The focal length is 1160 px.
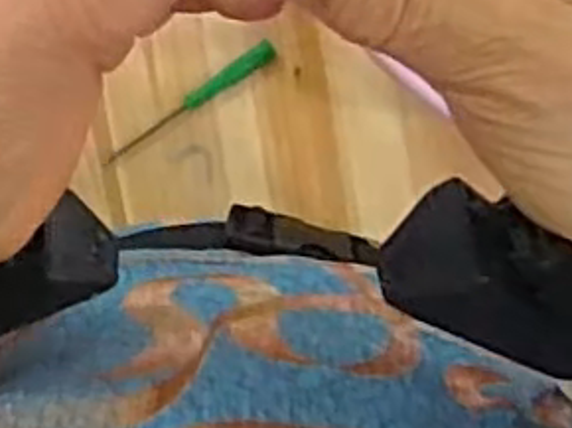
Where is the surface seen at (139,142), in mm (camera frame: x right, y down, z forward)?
(-73, -35, 576)

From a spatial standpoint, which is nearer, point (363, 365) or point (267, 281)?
point (363, 365)

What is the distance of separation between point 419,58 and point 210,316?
0.145 meters

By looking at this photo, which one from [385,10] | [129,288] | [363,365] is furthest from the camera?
[129,288]

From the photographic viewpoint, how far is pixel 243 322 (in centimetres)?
34.3

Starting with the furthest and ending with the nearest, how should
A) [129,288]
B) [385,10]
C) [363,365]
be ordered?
[129,288] > [363,365] > [385,10]

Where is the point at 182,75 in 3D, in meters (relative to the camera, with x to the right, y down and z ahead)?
(-0.051, -0.067, 0.573)

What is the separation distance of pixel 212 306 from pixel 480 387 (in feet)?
0.280

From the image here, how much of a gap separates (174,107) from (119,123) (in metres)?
0.028

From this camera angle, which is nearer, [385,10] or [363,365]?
[385,10]

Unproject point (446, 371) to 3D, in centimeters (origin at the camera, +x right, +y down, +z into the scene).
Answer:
(4.9, 4.8, 35.8)

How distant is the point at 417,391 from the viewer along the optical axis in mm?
328

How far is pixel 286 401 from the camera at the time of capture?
29.4 cm

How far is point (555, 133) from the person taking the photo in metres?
0.228

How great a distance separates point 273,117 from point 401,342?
0.761ft

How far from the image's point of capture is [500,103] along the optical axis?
0.228 metres

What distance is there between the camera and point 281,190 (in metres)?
0.581

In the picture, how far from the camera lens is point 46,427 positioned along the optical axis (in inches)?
9.70

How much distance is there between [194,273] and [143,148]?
0.195m

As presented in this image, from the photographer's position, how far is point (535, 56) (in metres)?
0.222

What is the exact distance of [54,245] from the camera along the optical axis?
317 millimetres

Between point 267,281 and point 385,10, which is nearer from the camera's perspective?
point 385,10
